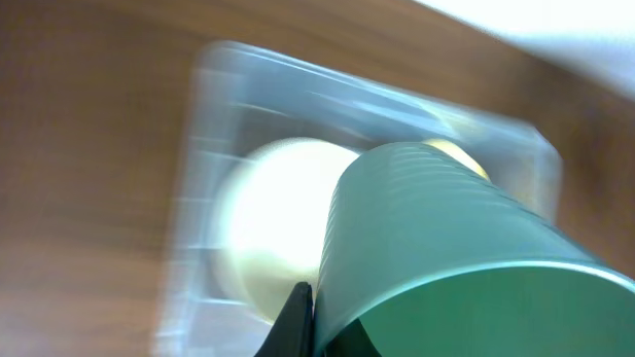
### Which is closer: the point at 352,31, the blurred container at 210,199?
I'd say the blurred container at 210,199.

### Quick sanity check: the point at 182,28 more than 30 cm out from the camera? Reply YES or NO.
YES

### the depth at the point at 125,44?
Approximately 37.8 cm.

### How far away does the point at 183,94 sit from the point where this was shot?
That's 39.5 cm.

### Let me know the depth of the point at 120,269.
That's 36.9 cm.

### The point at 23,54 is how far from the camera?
It's about 34.9 cm away.

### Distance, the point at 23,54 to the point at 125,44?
approx 9.6 cm

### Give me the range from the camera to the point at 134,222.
Close to 37.4 cm.

